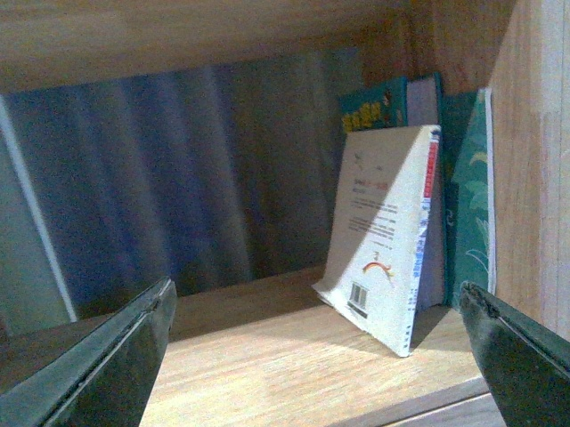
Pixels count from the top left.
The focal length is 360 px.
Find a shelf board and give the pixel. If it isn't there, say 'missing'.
x=268, y=365
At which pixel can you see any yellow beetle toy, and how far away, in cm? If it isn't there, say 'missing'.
missing
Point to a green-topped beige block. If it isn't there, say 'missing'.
missing
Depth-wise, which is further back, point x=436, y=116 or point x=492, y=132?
Point x=436, y=116.
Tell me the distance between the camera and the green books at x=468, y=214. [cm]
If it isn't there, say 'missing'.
About 32.9 cm.
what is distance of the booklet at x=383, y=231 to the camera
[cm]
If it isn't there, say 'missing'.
About 34.3 cm.
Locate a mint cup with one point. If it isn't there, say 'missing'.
missing
